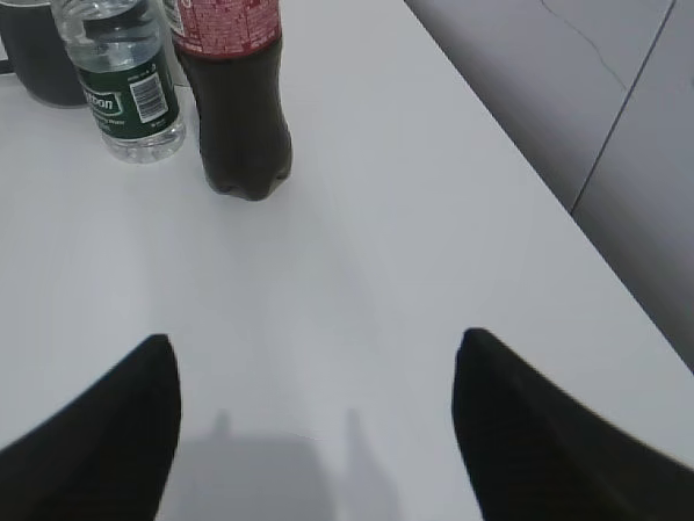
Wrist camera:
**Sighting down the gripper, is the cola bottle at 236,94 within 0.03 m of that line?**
no

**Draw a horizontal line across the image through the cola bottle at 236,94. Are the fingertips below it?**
yes

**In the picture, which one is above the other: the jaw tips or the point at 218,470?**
the jaw tips

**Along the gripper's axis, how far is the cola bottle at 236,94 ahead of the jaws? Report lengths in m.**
around 0.217 m

